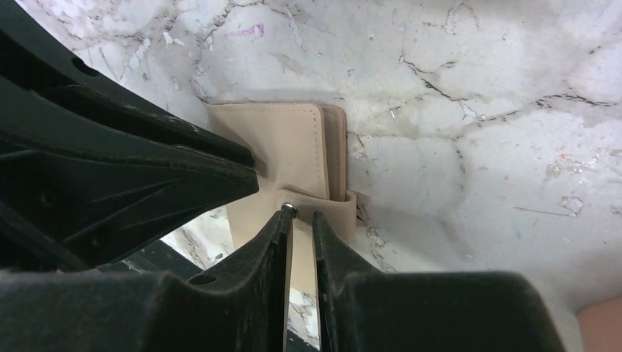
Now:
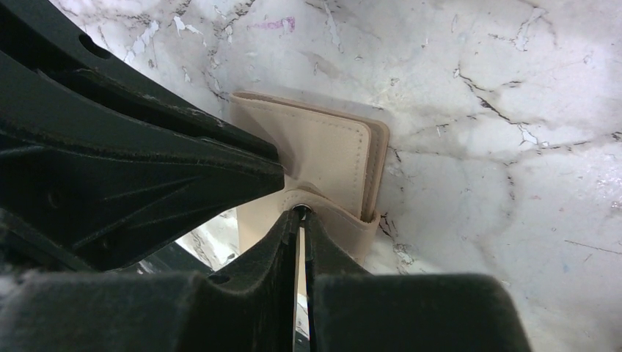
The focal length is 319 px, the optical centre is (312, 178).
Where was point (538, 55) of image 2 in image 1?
[466, 37]
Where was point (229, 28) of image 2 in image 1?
[209, 39]
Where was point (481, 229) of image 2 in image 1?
[440, 204]
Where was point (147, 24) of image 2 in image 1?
[140, 41]
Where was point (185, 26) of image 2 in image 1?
[173, 40]
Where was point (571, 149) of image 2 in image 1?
[505, 120]
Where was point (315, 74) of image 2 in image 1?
[284, 72]
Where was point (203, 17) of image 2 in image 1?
[187, 30]
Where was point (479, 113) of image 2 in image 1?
[424, 94]
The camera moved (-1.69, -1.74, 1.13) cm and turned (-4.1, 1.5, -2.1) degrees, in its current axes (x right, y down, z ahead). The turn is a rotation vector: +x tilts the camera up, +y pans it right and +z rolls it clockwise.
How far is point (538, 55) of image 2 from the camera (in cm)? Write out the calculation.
Match in image 1: (466, 37)
Lens distortion: small
With the camera's turn undone = (466, 37) rotated by (4.1, -1.5, 2.1) degrees = (466, 17)
Parallax in x = 466 - 538 = -72 px
Pixels from centre = 466 - 312 = 154 px
Depth = (focal length * move right - pixels from centre * move ahead) / parallax = (319 * (-1.69) - 154 * 1.13) / (-72) = (-539.11 - 174.02) / (-72) = -713.13 / (-72) = 9.9 cm
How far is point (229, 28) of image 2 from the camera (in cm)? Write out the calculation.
Match in image 1: (209, 39)
Lens distortion: small
With the camera's turn undone = (209, 39) rotated by (4.1, -1.5, 2.1) degrees = (202, 5)
Parallax in x = 202 - 229 = -27 px
Pixels from centre = 202 - 312 = -110 px
Depth = (focal length * move right - pixels from centre * move ahead) / parallax = (319 * (-1.69) - (-110) * 1.13) / (-27) = (-539.11 - (-124.3)) / (-27) = -414.81 / (-27) = 15.4 cm
